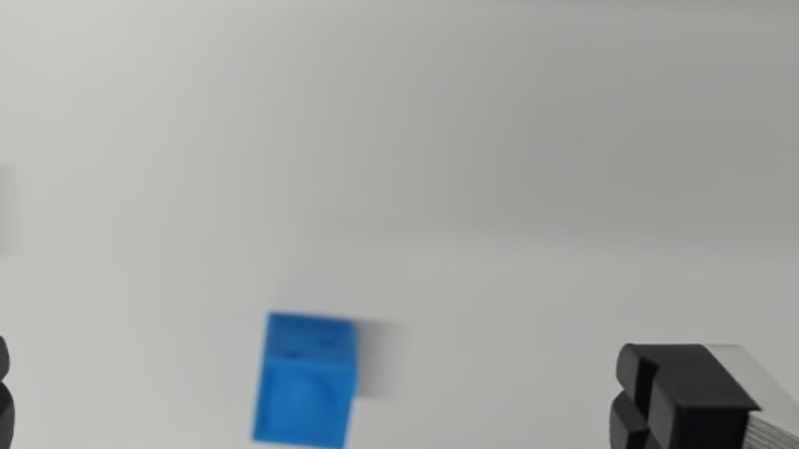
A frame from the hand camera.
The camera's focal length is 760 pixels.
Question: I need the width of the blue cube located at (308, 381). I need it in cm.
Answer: Maybe 5.3cm.

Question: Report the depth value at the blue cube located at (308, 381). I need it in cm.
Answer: The blue cube located at (308, 381) sits about 42.3cm away.

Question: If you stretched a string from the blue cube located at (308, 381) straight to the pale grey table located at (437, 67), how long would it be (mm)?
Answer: That's roughly 189mm.

